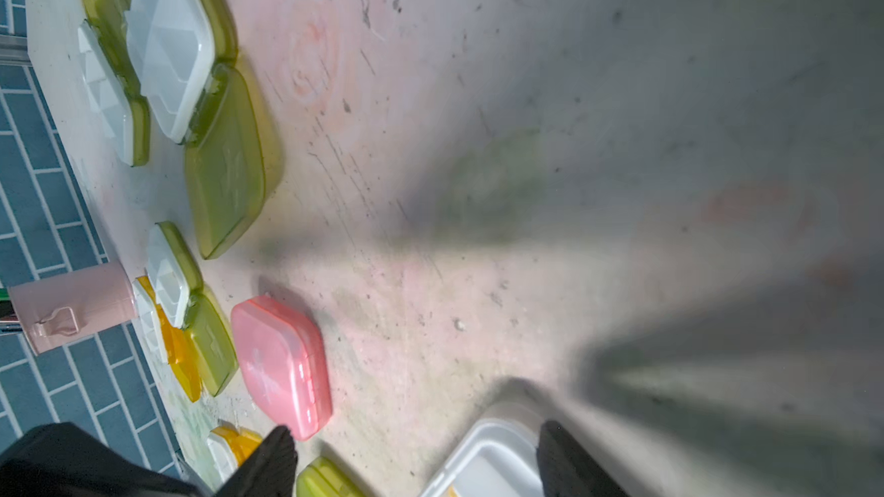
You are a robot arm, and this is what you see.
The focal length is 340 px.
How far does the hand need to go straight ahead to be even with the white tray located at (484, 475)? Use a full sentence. The axial distance from the jaws to the white tray located at (484, 475) is 1.1 cm.
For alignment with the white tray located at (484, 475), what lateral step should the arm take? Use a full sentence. Measured sideways from the fingers, the position of the white tray located at (484, 475) is 2.7 cm to the right.
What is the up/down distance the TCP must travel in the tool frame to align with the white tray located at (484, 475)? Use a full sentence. Looking through the wrist camera, the vertical separation between the gripper's forward line and the white tray located at (484, 475) is 3.5 cm down.
